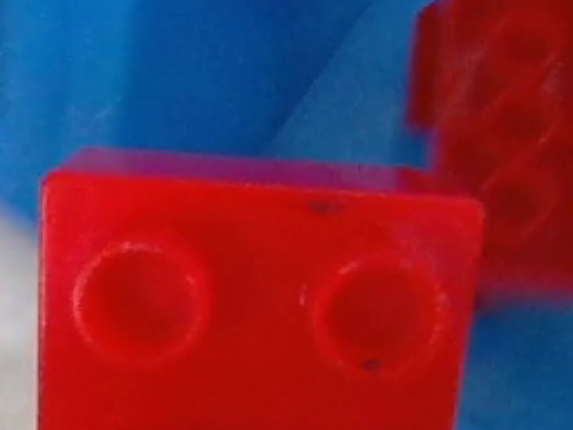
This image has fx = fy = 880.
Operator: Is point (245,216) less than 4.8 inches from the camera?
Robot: yes
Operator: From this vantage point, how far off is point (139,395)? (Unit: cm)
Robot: 6.6 centimeters
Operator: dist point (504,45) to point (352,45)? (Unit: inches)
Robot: 2.5 inches
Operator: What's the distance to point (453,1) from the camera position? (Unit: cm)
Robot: 18.8 centimeters
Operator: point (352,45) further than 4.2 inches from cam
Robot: yes
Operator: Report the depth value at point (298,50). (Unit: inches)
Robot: 8.3 inches
